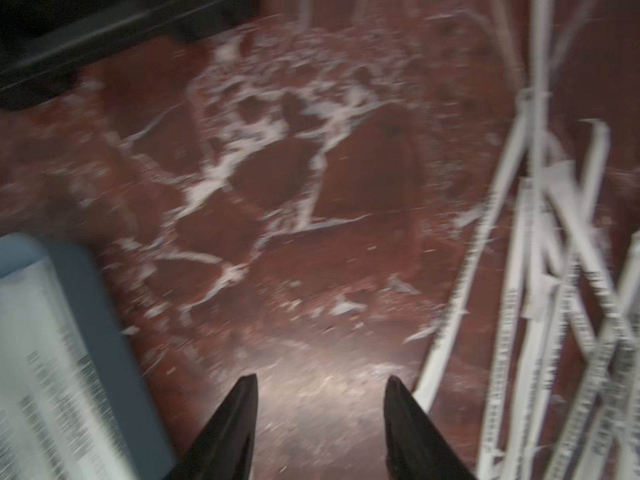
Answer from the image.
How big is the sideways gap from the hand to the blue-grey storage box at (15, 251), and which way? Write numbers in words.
left by twenty-four centimetres
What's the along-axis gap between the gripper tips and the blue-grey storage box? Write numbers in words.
twelve centimetres
